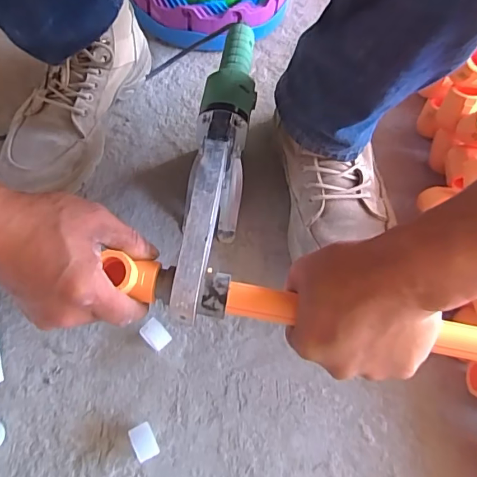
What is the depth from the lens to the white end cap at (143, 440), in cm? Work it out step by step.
Edge pixels: (137, 425), (151, 459)
Physical size parallel to the image plane: about 3.2 cm
Apparent size = sqrt((151 - 137)^2 + (459 - 425)^2) = 37 px
Focal length: about 440 px
Distance from the camera = focal length * physical size / apparent size = 440 * 3.2 / 37 = 38.1 cm
